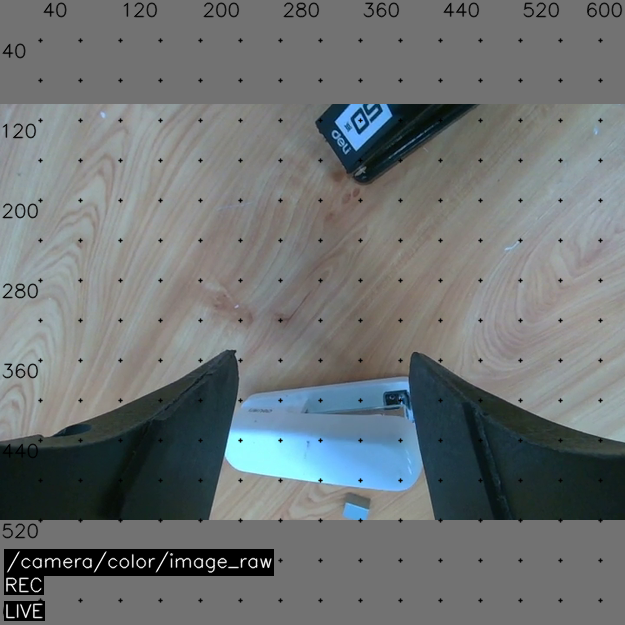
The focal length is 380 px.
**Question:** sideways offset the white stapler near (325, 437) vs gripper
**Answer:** 1 millimetre right.

